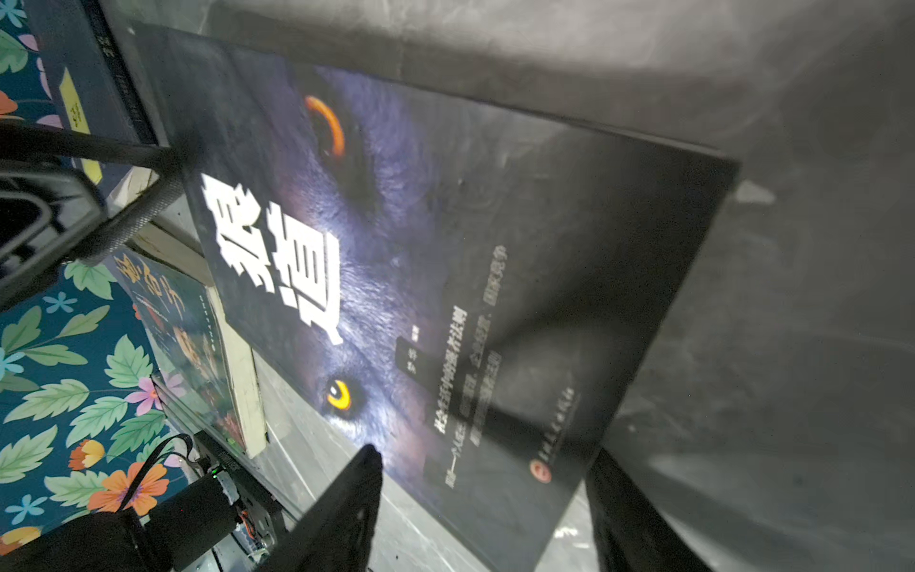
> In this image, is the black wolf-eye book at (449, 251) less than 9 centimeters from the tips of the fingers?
yes
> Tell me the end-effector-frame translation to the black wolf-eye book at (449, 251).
0.6 centimeters left, then 5.5 centimeters up, then 1.6 centimeters forward
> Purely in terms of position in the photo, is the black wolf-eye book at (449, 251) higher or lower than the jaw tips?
higher
